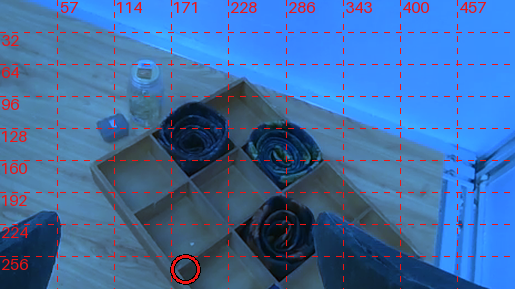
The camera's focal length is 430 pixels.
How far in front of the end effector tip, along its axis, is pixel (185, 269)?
Approximately 15.8cm.
